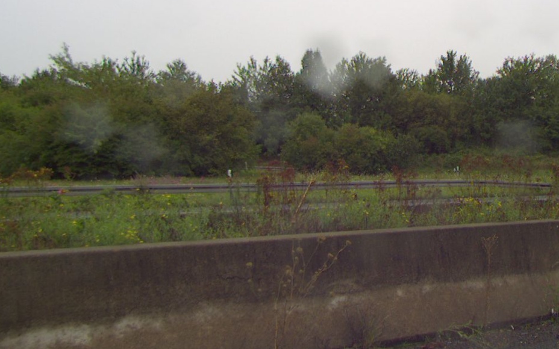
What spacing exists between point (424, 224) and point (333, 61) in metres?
63.5

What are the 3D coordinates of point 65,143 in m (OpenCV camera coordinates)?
(-11.24, -1.64, 33.03)

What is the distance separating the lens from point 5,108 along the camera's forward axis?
3670cm

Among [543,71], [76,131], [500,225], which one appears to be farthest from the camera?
[543,71]

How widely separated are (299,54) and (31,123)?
38.9m

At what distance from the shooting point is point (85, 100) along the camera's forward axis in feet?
112

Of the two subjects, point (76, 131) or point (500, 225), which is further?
point (76, 131)

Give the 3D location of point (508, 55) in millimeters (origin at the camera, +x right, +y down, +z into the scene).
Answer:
(25297, -12660, 62891)

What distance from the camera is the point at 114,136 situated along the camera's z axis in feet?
110

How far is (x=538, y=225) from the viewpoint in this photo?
512 cm

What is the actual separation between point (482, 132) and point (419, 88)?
808 centimetres

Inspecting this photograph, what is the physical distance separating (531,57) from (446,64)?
1038 cm

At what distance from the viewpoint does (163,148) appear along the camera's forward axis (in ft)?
112

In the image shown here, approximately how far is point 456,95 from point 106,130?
41391mm

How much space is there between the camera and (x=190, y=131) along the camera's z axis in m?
36.3

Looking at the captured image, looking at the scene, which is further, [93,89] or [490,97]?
[490,97]

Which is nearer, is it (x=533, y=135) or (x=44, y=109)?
(x=44, y=109)

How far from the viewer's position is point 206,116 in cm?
3626

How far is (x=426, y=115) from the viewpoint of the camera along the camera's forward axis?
6084cm

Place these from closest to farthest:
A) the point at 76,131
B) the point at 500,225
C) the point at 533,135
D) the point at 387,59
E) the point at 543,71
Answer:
1. the point at 500,225
2. the point at 76,131
3. the point at 533,135
4. the point at 543,71
5. the point at 387,59

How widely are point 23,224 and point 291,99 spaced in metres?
61.7

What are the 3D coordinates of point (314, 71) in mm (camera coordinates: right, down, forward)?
(4001, -11231, 67069)

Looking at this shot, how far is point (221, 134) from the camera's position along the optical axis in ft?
121
